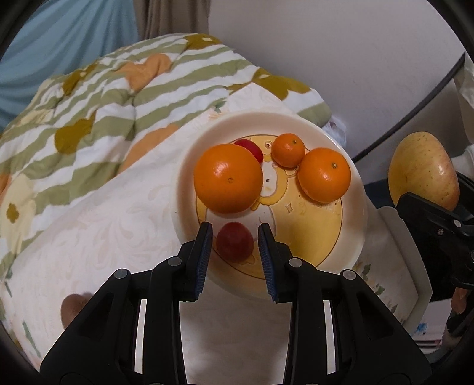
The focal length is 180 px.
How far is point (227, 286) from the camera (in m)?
0.116
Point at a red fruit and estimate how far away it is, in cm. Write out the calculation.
Position in the image: (234, 242)
Edges: (234, 221), (234, 262)
Size in the image = 262 - 221 = 41 px
Actual size ≈ 3.3 cm
Distance from the camera = focal length · actual size / size in the image = 180 · 3.3 / 41 = 14.5 cm
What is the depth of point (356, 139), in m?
0.598
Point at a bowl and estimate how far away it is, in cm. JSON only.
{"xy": [326, 235], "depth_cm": 17.0}
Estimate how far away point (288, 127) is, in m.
0.206
